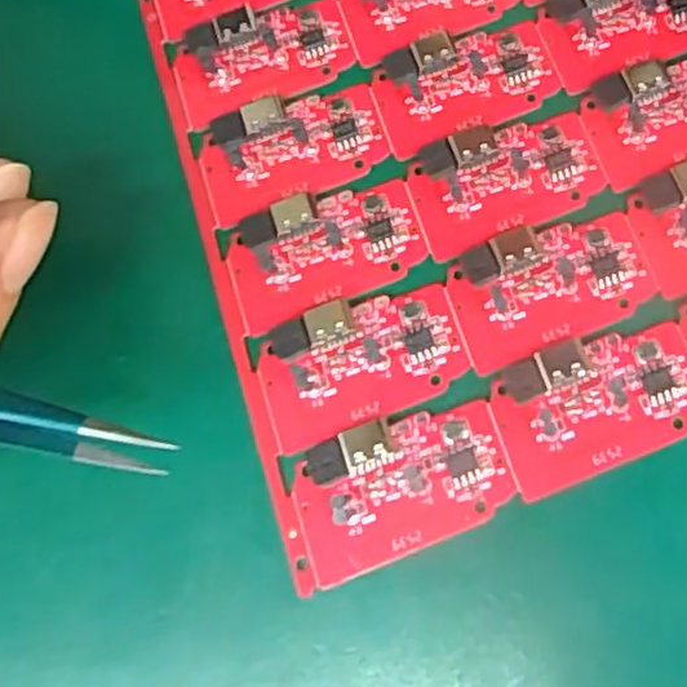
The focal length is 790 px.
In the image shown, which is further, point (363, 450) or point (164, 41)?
point (164, 41)

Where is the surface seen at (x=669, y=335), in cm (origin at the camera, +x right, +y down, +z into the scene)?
(5.6, -0.1, 13.2)

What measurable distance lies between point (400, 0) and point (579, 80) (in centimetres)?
4.2

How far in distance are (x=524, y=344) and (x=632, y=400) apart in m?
0.02

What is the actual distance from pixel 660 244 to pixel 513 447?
0.04 meters

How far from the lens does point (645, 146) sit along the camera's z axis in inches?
5.44

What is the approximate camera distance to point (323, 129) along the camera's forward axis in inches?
6.14

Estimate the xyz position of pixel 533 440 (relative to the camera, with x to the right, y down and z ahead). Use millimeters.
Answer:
(32, 17, 135)

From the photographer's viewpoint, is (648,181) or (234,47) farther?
(234,47)

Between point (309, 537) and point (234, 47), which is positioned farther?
point (234, 47)

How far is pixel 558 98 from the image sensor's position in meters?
0.14

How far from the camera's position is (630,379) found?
0.433 feet

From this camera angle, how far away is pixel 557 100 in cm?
14.5

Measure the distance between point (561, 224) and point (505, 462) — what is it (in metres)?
0.04

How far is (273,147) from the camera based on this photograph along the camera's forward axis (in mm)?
158

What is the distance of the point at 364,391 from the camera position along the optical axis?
145 mm

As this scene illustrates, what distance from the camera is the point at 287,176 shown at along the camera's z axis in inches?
6.16

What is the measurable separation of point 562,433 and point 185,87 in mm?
102

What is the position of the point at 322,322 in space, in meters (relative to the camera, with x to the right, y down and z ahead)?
(-0.003, -0.004, 0.147)

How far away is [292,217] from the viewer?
6.00 inches

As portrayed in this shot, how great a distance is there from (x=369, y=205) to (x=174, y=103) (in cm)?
4.8
